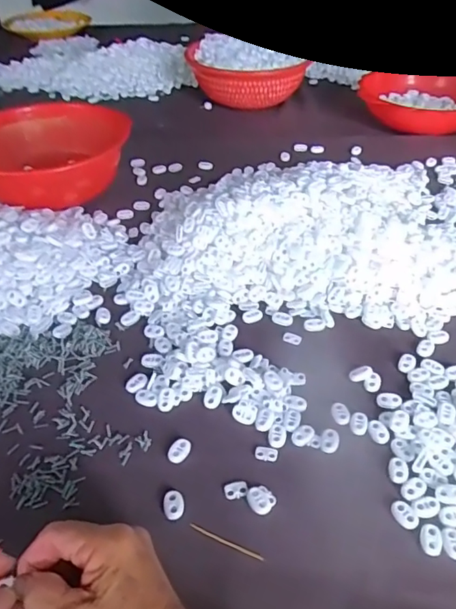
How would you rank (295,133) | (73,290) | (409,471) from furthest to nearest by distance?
(295,133) > (73,290) > (409,471)

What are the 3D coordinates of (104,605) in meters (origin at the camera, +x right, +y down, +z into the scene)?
(-0.069, 0.167, 0.279)

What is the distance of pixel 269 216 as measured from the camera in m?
0.618

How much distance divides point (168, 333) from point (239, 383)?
10.1 cm

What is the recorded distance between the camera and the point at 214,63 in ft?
3.385

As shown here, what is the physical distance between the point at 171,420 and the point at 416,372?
240mm

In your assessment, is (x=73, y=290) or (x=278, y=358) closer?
(x=278, y=358)

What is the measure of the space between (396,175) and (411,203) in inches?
2.91

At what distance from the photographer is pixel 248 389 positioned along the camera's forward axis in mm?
476

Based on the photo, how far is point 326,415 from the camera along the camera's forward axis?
0.456 metres

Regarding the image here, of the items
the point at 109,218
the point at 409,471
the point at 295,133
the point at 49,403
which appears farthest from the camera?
the point at 295,133

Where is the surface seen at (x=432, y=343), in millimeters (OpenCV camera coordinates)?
(212, 41, 521)

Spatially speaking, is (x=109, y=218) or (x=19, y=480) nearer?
(x=19, y=480)

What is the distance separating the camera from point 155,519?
0.384m

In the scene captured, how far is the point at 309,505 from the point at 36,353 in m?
0.307

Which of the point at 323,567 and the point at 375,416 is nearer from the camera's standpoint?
the point at 323,567

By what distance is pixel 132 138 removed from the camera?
0.927 m

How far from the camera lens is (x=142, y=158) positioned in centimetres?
84.7

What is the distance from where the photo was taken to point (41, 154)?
2.701 feet

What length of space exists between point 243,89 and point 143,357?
2.249 ft

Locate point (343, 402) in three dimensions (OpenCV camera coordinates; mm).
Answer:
(107, 91, 468)

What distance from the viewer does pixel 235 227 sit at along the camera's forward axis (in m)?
0.611

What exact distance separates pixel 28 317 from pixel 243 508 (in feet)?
1.003
